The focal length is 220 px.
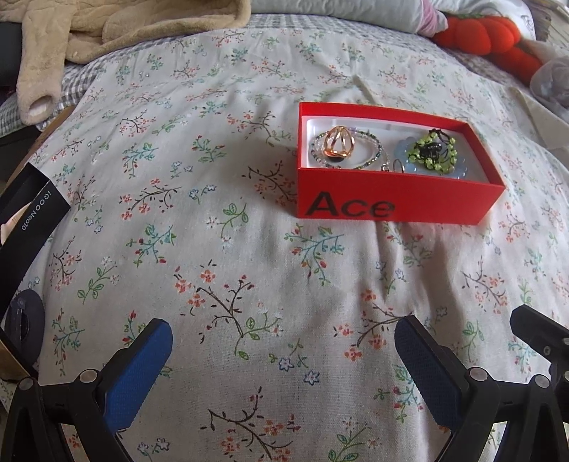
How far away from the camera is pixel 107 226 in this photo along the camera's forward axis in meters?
0.202

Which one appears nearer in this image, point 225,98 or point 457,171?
point 457,171

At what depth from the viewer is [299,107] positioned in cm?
21.7

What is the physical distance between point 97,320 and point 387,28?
36.45 inches

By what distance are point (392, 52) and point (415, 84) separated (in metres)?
0.085

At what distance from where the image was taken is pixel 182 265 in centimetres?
18.6

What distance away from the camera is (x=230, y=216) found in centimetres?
21.2

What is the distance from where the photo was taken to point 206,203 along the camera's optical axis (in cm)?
21.6

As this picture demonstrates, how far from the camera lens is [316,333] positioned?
16.5cm

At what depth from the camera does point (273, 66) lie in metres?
0.394

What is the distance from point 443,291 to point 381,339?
6.9cm

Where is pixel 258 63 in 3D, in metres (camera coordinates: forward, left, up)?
(0.394, 0.049, 0.322)

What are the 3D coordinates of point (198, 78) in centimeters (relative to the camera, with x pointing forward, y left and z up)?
(38.1, 15.6, 28.9)

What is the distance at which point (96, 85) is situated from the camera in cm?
40.8

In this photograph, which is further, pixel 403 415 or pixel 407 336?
pixel 403 415

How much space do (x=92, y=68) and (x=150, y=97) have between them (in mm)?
361

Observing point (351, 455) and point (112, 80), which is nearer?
point (351, 455)

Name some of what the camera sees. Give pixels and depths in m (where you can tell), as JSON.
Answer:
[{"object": "pale blue bead bracelet", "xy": [405, 164]}, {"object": "red box", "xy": [395, 202], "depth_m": 0.194}, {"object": "gold cage ring", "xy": [337, 143]}, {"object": "thin beaded bracelet", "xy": [370, 156]}, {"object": "floral bedspread", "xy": [227, 248], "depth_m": 0.199}, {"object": "green bead bracelet", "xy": [431, 158]}]
